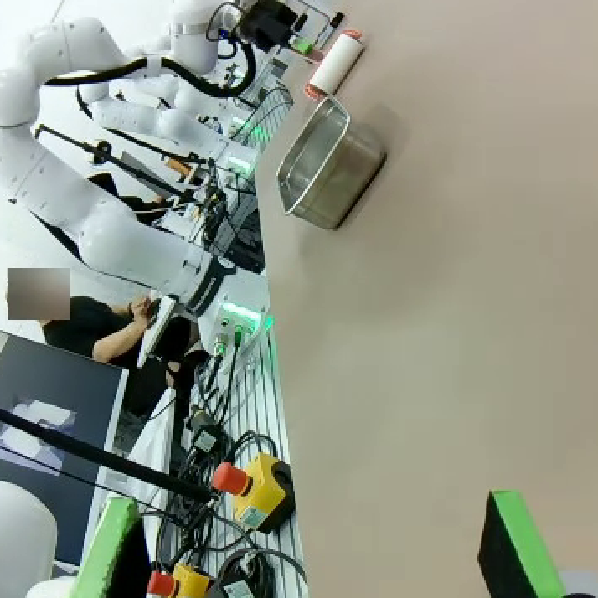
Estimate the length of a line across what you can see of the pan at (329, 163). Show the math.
Actual span ≈ 11.7 cm
Edges: (298, 218), (357, 124)
Span in pixels = √((357 − 298)² + (218 − 124)²) = 111 px
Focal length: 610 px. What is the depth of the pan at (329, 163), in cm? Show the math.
Depth = focal length × actual span ÷ span in pixels = 610 × 11.7 ÷ 111 = 64.3 cm
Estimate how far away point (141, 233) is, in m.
1.07
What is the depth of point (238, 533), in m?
0.89
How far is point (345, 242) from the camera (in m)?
0.62
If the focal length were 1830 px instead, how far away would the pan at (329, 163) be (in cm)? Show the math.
Depth = focal length × actual span ÷ span in pixels = 1830 × 11.7 ÷ 111 = 192.9 cm
